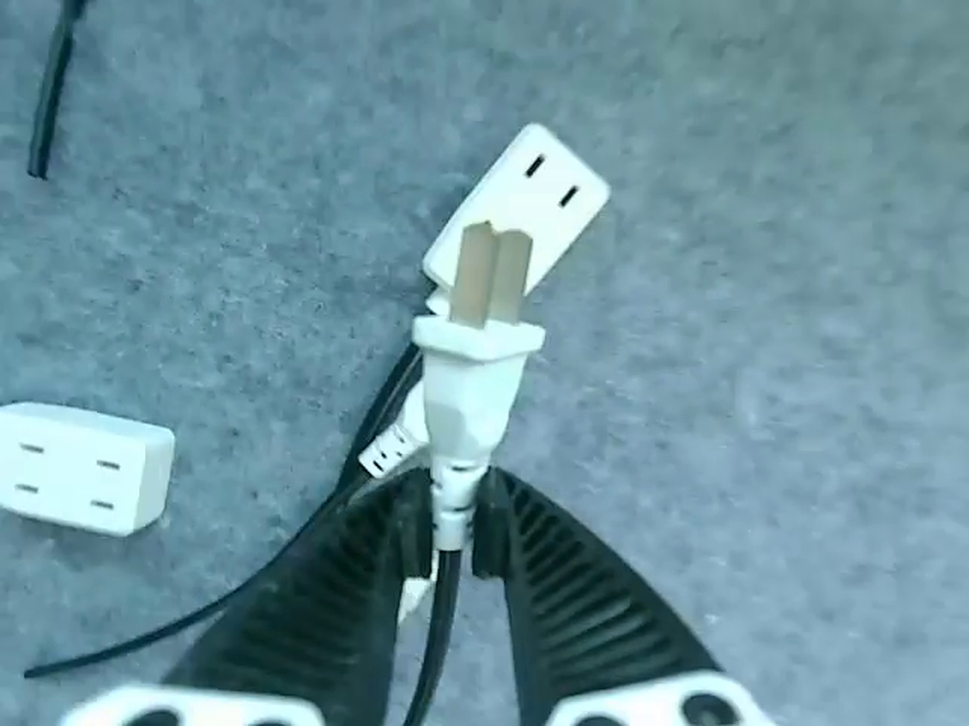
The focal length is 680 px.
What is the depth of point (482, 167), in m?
0.19
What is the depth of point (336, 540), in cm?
10.2
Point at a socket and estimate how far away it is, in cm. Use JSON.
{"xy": [523, 204], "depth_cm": 17.2}
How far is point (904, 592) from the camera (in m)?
0.21
